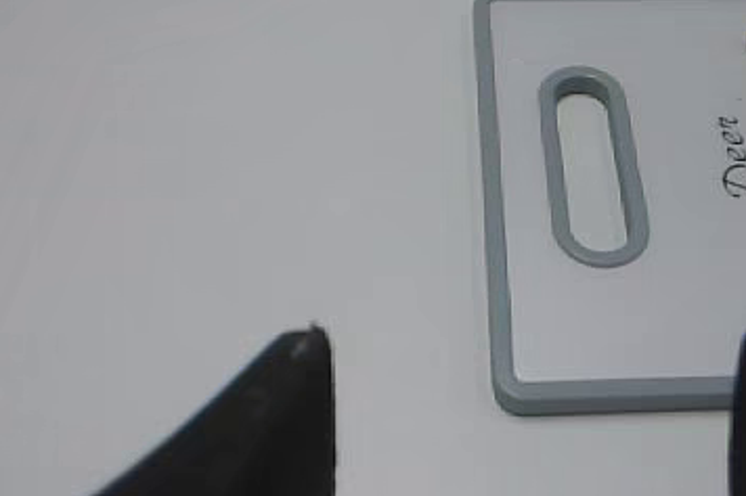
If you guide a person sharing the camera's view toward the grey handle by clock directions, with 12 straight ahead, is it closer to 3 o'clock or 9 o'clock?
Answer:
3 o'clock
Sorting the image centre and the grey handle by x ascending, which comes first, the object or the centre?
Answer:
the centre
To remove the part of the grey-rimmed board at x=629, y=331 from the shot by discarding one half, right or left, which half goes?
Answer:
right
